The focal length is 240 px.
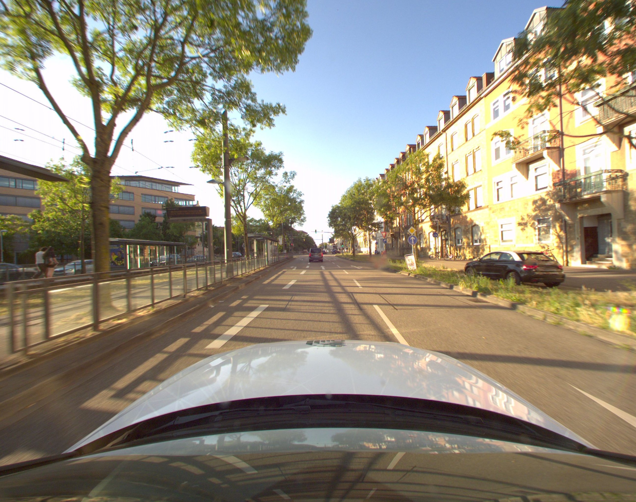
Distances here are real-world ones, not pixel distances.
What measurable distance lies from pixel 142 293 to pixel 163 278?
8934mm

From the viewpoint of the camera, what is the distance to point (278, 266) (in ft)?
72.4

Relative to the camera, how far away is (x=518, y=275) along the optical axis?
8838 mm

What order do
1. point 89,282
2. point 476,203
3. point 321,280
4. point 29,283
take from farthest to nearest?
point 476,203, point 321,280, point 89,282, point 29,283

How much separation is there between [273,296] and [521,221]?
2017 cm

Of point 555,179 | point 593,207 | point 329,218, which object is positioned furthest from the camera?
point 329,218

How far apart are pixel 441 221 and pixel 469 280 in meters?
20.3

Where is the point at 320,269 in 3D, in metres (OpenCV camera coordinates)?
(-0.15, 1.62, 19.90)

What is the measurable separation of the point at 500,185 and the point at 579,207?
666 centimetres

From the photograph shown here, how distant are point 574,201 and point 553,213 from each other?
193 cm

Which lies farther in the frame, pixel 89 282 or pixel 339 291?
pixel 339 291

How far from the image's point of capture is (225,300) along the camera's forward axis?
25.5ft

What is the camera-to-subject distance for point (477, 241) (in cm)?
2383

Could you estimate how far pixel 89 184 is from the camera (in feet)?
15.6

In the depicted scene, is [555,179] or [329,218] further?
[329,218]

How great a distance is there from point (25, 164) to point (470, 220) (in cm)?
2825

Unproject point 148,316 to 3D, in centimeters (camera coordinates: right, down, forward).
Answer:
(-365, 139, 500)

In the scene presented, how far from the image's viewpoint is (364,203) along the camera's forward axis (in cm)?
2728

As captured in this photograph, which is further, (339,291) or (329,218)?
(329,218)

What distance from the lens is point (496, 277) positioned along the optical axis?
995 cm

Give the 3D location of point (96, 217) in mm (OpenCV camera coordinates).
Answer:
(-4612, -648, 4859)

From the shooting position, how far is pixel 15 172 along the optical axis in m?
3.07

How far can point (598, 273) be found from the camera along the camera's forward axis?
11489mm
